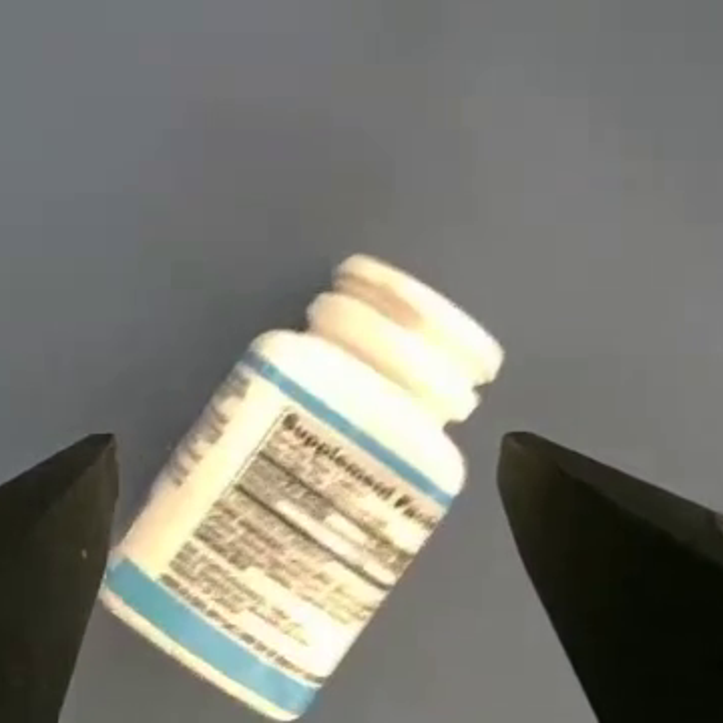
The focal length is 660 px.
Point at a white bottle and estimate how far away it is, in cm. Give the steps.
Location: (310, 483)
Edges: (182, 661), (441, 297)
Size in the image = sqrt((441 - 182)**2 + (661 - 297)**2) = 447 px
Physical size ~ 7.9 cm
Depth = focal length * physical size / size in the image = 660 * 7.9 / 447 = 11.7 cm
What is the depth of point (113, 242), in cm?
15.7
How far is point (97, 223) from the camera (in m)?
0.157
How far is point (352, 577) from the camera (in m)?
0.115
